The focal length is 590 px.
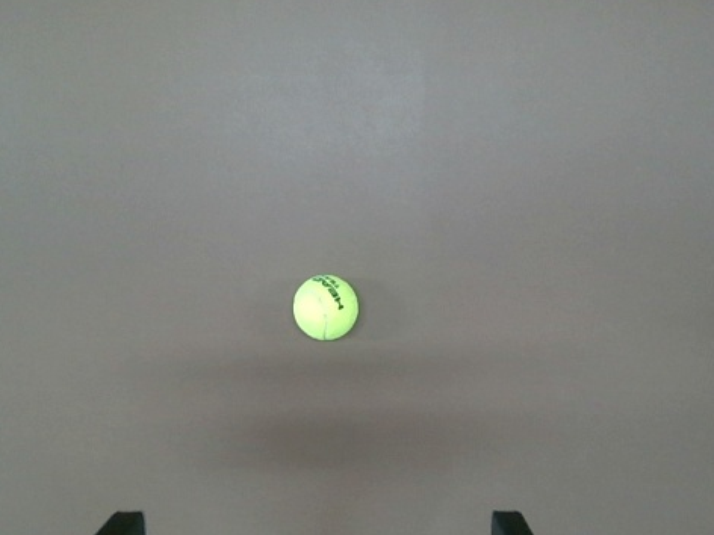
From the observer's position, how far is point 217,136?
614 mm

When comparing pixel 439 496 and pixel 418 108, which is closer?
pixel 418 108

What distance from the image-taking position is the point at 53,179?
0.62m

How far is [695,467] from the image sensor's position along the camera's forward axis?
645mm

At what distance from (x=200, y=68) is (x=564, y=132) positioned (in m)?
0.38

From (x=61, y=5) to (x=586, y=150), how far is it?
553mm

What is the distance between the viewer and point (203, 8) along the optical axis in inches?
23.58

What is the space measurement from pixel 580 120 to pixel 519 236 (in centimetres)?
13.2

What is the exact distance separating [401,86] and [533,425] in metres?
0.39

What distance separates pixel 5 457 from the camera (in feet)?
2.15

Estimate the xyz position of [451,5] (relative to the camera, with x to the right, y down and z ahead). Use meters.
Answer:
(0.094, -0.260, 0.595)

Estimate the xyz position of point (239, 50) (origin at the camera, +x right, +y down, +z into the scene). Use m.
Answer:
(-0.118, -0.219, 0.603)

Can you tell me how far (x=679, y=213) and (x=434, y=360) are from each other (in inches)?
11.79

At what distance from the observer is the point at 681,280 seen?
0.62 m

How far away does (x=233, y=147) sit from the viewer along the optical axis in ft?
2.02

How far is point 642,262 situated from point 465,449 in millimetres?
279

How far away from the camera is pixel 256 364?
64.0 centimetres

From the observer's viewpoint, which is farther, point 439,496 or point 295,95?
point 439,496

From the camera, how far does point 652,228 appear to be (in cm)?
61.7

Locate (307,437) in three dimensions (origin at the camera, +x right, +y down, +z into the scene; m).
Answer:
(-0.055, 0.191, 0.648)
